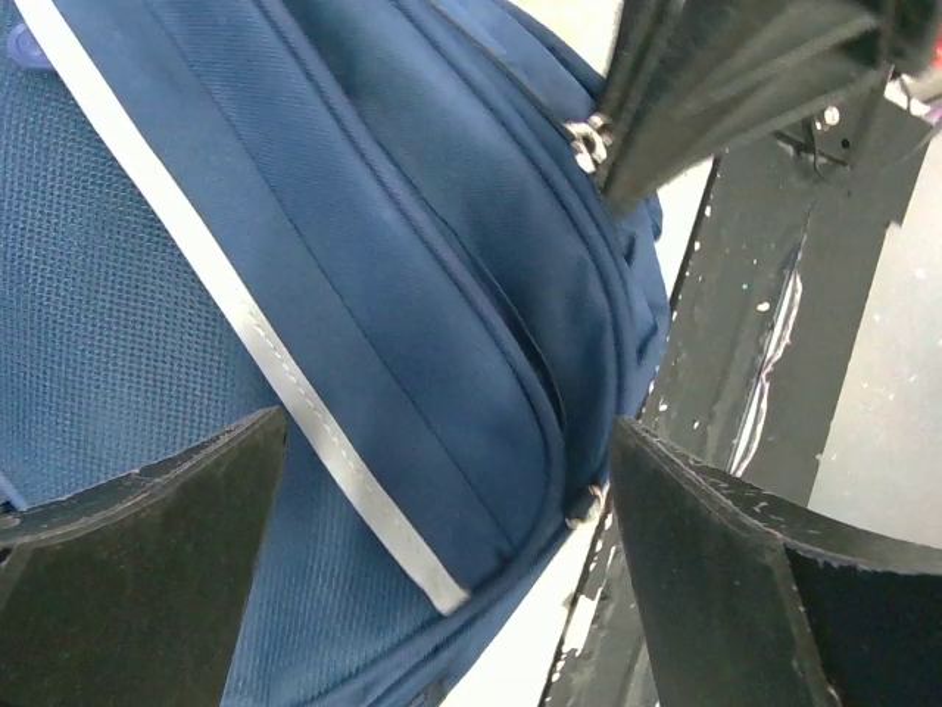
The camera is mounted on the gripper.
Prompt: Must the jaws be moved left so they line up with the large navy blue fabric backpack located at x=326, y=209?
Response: yes

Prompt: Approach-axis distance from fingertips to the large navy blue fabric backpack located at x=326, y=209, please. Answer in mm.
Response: Approximately 47 millimeters.

